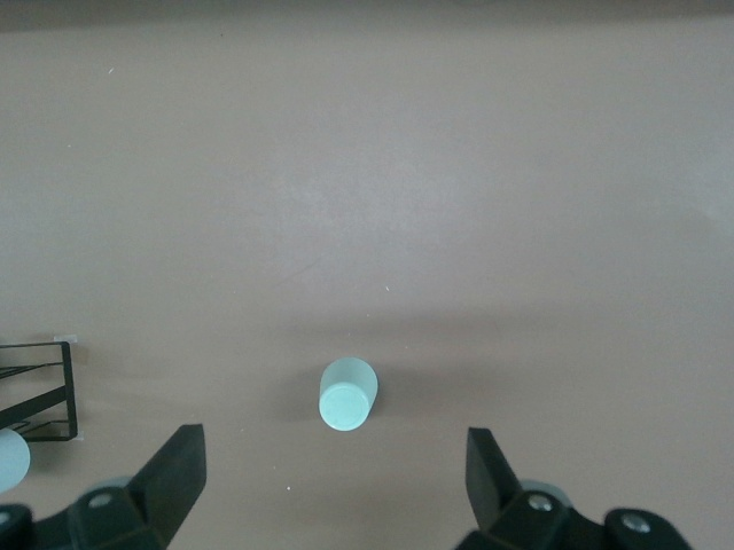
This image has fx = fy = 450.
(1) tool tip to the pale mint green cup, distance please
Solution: ~0.344m
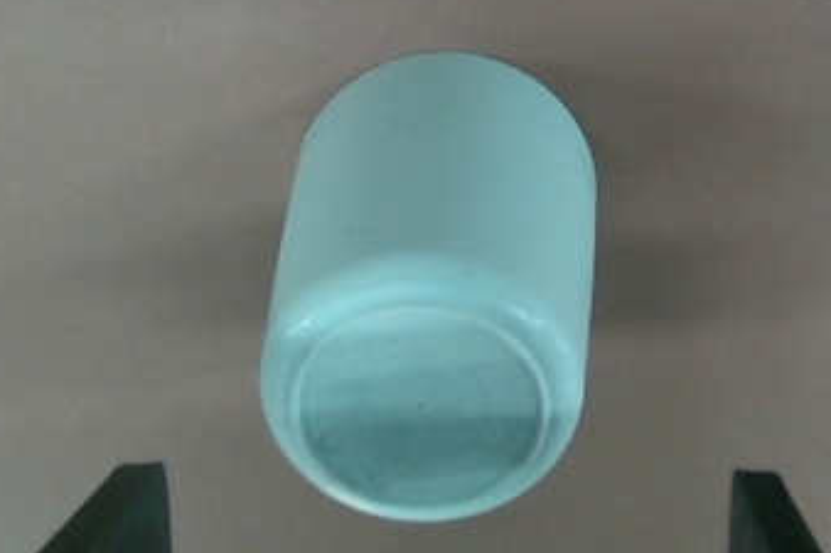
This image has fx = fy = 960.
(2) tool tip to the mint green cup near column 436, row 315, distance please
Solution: ~0.033m
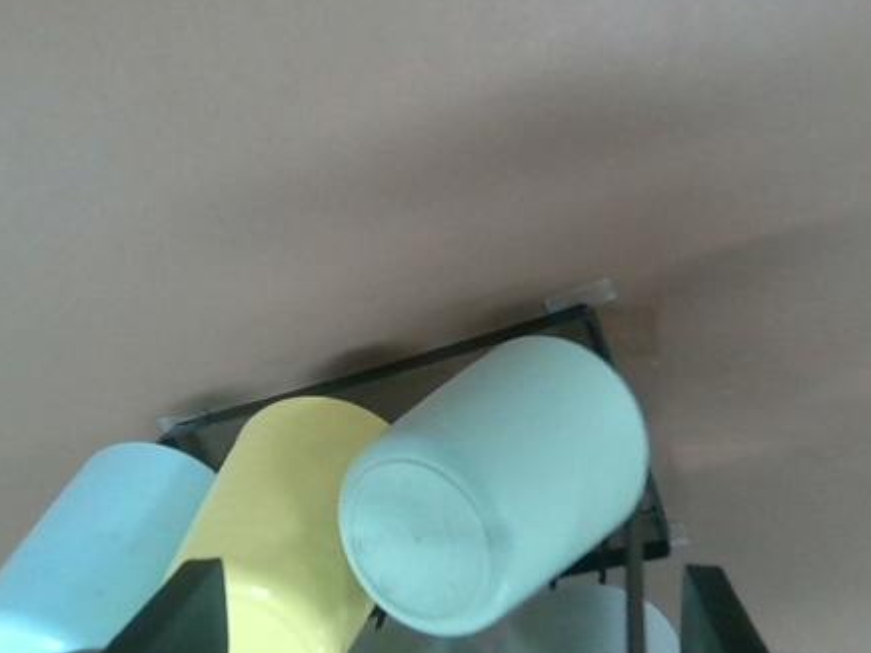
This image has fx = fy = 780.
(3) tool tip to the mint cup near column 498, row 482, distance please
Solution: ~0.041m
